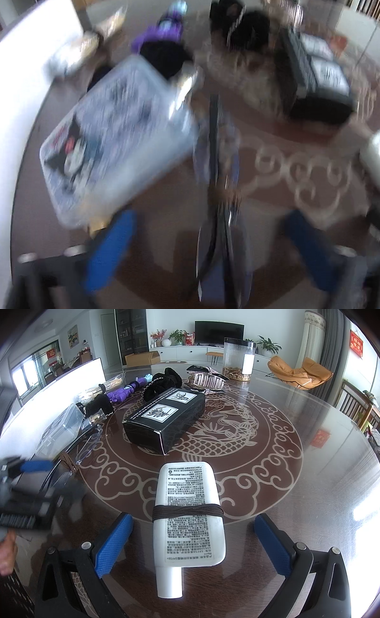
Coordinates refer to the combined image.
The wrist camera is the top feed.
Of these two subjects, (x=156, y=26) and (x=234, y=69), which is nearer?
(x=234, y=69)

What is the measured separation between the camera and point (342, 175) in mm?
115

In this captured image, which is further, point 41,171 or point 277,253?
point 41,171

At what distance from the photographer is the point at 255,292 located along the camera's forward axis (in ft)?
0.298

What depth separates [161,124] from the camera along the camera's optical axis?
83 millimetres

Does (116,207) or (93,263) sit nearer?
(93,263)

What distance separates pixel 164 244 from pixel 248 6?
35.5 centimetres

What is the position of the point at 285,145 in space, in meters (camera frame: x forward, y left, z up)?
(0.132, -0.069, 0.007)

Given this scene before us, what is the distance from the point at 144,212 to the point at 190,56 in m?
0.122

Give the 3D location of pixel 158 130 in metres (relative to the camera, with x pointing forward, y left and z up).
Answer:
(0.083, 0.013, 0.010)

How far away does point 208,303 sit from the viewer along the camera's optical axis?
9.1cm

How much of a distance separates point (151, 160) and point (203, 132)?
6.5 cm

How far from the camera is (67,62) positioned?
0.179 m

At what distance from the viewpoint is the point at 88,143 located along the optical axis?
0.293ft

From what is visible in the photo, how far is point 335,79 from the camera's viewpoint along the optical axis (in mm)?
116

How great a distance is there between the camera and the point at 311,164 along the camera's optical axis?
0.123 m

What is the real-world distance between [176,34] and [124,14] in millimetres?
122
